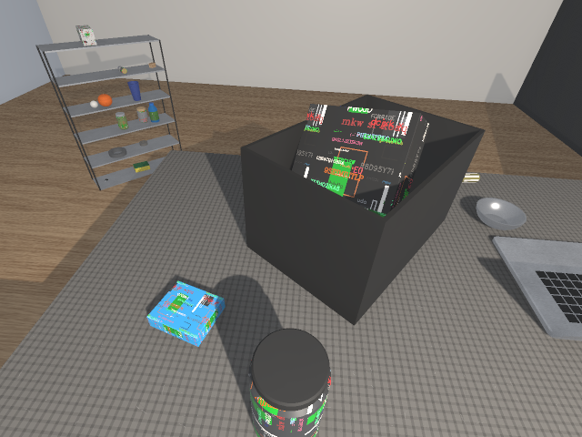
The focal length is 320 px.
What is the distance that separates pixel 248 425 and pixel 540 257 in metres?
0.632

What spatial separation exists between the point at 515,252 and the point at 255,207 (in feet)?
1.752

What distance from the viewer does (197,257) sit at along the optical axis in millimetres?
617

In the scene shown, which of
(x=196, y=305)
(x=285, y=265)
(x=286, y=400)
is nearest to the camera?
(x=286, y=400)

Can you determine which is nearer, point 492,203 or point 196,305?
point 196,305

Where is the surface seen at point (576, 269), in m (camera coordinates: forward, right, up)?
(0.616, 0.553, -0.100)

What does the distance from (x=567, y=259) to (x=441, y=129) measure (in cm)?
36.2

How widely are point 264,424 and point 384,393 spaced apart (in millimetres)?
189

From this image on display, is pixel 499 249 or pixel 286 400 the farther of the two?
pixel 499 249

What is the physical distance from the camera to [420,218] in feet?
1.716

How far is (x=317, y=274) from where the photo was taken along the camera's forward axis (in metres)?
0.520

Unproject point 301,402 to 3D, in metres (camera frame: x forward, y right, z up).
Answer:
(0.293, 0.010, -0.170)

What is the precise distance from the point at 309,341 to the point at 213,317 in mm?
214

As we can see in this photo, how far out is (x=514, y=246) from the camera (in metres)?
0.661

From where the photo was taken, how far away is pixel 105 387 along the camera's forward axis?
1.407 ft

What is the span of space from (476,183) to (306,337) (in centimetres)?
75.3

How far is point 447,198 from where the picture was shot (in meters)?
0.632

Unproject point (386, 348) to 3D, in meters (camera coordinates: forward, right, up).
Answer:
(0.489, 0.147, -0.199)

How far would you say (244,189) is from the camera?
1.821 feet

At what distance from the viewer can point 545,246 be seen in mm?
665

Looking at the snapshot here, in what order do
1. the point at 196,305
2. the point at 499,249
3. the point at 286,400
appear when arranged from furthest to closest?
the point at 499,249 > the point at 196,305 > the point at 286,400

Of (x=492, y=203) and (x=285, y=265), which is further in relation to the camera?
(x=492, y=203)

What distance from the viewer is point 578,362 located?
484mm
